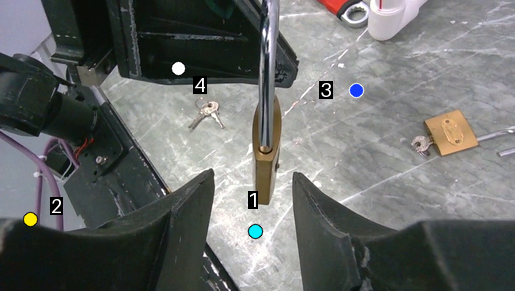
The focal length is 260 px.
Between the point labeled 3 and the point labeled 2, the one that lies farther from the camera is the point labeled 2.
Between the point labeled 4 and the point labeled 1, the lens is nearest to the point labeled 4.
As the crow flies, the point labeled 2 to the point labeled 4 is 44.3 centimeters.
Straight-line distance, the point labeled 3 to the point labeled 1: 19.0 centimeters.
